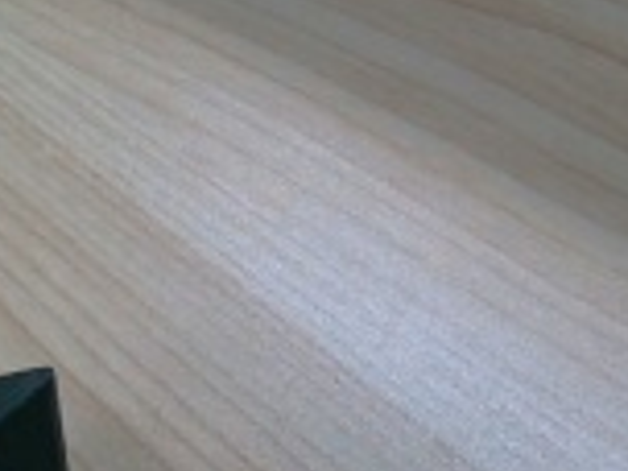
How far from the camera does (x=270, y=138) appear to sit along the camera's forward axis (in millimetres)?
130

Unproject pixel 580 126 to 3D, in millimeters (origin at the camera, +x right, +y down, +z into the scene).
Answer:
(38, -16, 128)

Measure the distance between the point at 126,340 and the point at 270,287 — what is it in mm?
18

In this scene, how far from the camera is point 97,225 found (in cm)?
12.1

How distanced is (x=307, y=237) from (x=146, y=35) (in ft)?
0.163

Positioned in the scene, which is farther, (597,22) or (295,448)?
(597,22)

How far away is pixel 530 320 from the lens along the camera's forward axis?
10.6 cm

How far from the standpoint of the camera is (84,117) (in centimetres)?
13.5

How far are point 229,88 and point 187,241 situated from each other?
3.0 cm

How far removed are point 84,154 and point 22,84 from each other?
0.019m

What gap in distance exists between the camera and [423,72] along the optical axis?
0.137m

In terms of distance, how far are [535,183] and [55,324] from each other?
64 mm

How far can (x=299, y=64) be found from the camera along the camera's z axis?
139 millimetres

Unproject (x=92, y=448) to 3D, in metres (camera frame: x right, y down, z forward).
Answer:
(-0.024, 0.023, 0.100)

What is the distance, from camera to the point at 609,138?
126 millimetres

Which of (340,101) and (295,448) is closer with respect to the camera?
(295,448)

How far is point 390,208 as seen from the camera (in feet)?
0.390

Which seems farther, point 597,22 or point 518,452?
point 597,22

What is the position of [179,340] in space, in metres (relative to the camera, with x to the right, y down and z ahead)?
(-0.016, 0.013, 0.108)

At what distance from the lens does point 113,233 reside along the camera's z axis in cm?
12.0

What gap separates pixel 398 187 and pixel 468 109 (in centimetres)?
1.9
